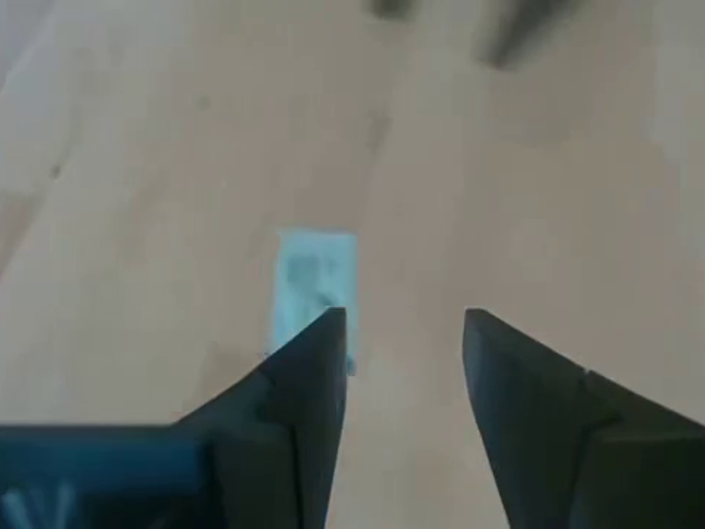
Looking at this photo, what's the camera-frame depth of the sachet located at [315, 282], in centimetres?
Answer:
Around 21.7 cm.
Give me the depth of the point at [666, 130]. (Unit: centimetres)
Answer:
Its depth is about 26.5 cm.
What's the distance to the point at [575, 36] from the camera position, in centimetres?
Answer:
It's roughly 28.4 cm from the lens.
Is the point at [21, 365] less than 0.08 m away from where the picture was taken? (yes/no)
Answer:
no
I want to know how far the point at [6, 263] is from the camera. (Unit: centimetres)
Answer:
About 20.8 cm.
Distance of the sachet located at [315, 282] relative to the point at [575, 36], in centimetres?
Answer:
Around 22.1 cm.
